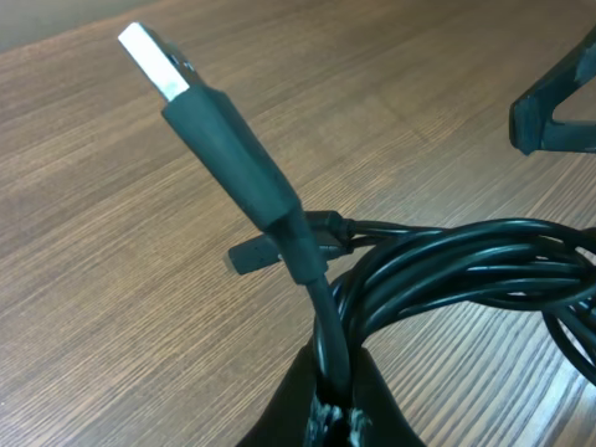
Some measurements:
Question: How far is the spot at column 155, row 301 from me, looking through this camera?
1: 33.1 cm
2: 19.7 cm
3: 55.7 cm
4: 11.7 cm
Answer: 1

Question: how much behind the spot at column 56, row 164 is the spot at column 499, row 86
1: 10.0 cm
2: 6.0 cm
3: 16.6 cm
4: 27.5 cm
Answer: 1

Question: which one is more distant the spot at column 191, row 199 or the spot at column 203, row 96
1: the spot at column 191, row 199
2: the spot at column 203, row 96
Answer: 1

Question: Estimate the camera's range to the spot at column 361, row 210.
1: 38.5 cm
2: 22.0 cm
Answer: 1

